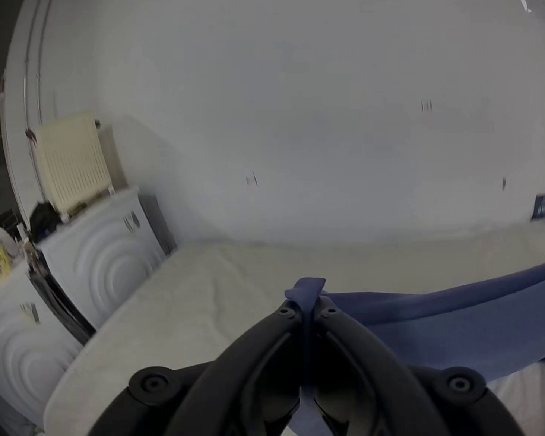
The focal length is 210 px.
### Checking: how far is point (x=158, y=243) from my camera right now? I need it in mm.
1039 millimeters

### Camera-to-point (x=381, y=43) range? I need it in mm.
422 millimeters

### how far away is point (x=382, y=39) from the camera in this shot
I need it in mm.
413 millimeters

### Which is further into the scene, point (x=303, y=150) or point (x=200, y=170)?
point (x=200, y=170)

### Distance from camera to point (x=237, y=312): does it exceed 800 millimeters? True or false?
false

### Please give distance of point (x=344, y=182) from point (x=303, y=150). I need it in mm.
173 millimeters

